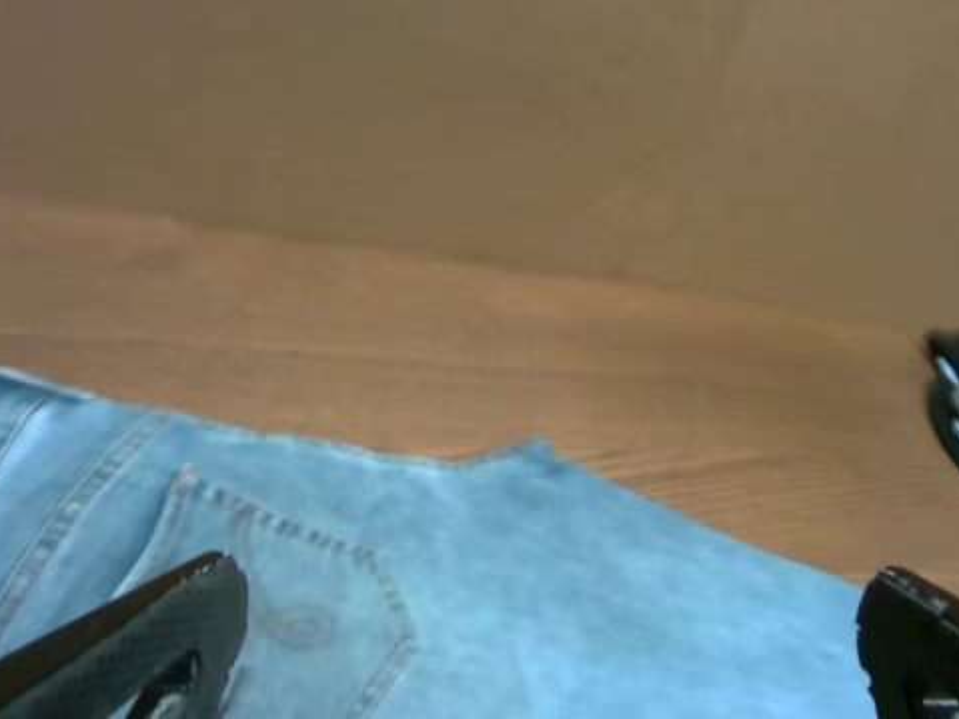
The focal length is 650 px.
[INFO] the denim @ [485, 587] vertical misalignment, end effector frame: 22 cm down
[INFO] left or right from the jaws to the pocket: left
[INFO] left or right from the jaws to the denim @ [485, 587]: left
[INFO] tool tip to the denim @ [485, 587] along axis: 22 cm
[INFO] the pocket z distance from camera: 34 cm
